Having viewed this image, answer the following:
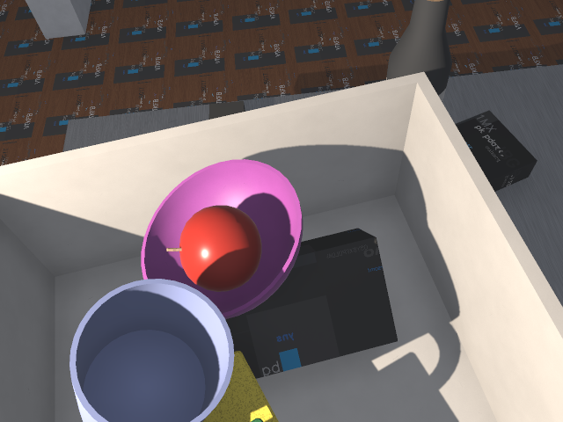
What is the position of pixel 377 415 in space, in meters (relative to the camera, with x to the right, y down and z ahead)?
(0.084, 0.179, 0.461)

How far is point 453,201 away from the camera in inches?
17.04

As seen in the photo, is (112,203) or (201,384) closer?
(201,384)

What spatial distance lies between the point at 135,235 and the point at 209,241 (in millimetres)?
195

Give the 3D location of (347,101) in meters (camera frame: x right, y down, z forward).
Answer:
(0.056, -0.093, 0.447)

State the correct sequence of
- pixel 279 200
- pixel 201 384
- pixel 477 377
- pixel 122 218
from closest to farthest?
pixel 201 384 < pixel 279 200 < pixel 477 377 < pixel 122 218

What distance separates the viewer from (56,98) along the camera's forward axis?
2045 millimetres

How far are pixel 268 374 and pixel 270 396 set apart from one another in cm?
4.7

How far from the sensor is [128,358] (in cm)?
36.6

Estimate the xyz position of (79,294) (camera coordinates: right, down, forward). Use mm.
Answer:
(-209, 87, 544)

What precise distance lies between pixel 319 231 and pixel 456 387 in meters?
0.203

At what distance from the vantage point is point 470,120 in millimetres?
605

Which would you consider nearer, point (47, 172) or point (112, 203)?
point (47, 172)

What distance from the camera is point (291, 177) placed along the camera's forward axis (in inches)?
20.28

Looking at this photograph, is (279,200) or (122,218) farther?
(122,218)

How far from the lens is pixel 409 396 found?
0.467 metres

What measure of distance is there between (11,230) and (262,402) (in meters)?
0.280

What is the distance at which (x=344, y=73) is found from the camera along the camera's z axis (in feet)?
6.623

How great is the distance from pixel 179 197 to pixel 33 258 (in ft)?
0.605

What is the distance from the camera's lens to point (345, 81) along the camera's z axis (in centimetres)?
199.4

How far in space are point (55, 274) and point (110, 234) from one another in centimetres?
8.9

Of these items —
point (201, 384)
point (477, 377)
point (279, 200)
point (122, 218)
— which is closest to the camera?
point (201, 384)

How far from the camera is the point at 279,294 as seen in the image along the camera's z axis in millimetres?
435
